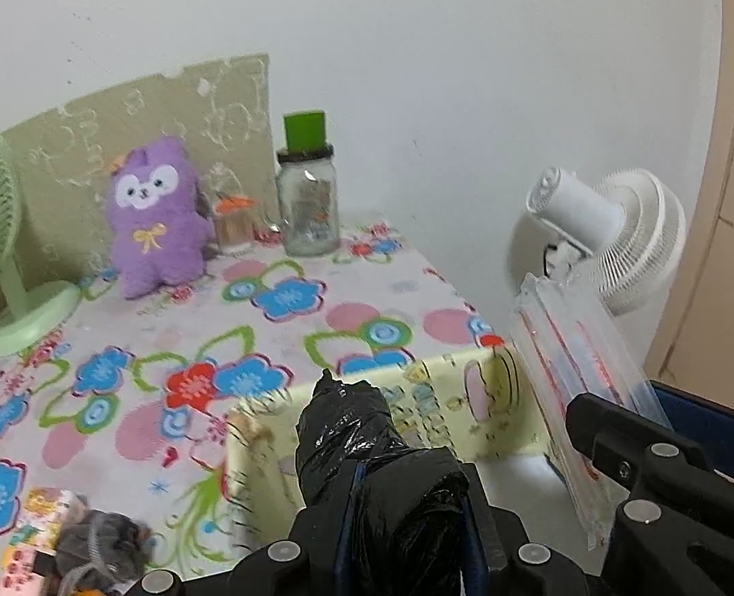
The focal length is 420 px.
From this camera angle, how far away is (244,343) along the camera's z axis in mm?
395

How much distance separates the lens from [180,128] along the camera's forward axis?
1.807ft

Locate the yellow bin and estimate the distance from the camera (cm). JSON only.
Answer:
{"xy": [467, 393], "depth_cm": 20.9}

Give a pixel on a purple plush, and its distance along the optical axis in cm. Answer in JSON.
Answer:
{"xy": [157, 216], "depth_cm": 48.8}

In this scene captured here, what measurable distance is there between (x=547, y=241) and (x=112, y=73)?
87.7 centimetres

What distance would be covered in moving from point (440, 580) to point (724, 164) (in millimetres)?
1188

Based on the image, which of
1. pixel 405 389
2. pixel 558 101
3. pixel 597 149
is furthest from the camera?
pixel 597 149

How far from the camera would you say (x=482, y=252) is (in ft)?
2.680

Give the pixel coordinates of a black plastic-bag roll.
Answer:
[361, 454]

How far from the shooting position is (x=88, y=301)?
0.514 m

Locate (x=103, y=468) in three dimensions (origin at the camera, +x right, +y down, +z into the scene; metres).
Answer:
(-0.213, 0.123, 0.263)

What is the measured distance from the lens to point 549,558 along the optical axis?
0.064 meters

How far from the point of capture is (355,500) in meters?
0.092

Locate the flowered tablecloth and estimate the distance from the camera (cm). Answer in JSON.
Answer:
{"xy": [139, 339], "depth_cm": 41.6}

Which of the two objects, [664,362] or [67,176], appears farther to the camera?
[664,362]

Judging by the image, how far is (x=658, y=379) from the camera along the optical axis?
108.4cm

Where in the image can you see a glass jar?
(308, 196)

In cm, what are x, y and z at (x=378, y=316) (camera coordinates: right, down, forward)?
(1.1, 1.9, 42.2)

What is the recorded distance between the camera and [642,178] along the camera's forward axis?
1.977 feet

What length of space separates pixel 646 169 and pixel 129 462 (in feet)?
3.643

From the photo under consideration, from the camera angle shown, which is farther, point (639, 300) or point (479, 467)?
point (639, 300)

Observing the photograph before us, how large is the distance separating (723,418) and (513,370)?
12.9 centimetres
